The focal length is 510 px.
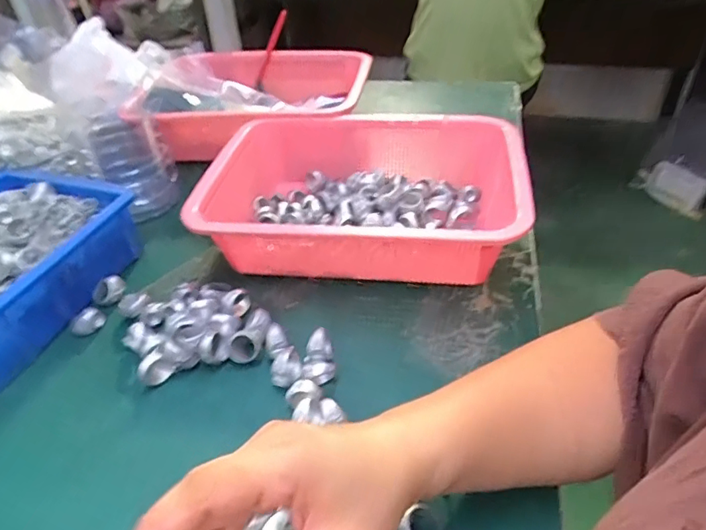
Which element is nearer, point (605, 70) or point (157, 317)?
point (157, 317)

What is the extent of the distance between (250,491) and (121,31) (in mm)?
1936

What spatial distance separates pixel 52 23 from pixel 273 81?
305 millimetres

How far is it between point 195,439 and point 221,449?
0.022 metres

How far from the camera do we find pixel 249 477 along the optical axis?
0.201 meters

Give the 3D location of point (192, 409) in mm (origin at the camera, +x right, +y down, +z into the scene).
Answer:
(-121, 108, 384)

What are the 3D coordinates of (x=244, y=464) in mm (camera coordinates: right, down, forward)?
(-43, 79, 203)

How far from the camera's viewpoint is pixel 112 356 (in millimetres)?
437

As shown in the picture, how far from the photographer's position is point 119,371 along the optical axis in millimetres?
424

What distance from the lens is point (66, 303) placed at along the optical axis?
0.464m

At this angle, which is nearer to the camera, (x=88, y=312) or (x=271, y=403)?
(x=271, y=403)

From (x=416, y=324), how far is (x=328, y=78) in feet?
1.537

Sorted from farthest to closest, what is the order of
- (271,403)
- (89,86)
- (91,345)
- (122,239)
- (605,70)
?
1. (605,70)
2. (89,86)
3. (122,239)
4. (91,345)
5. (271,403)

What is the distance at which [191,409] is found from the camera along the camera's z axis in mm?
383

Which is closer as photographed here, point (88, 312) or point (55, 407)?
point (55, 407)

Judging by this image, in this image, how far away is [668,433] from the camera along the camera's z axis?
24.6 centimetres

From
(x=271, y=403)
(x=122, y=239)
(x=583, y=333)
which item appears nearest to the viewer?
(x=583, y=333)

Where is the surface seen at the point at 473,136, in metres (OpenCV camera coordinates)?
(0.126, -0.134, 0.532)

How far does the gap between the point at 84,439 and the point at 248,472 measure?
0.738 ft

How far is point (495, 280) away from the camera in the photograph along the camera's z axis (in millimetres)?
477

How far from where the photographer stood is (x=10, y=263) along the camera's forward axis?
437mm

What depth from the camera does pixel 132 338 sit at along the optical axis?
16.82 inches

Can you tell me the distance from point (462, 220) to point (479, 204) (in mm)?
45
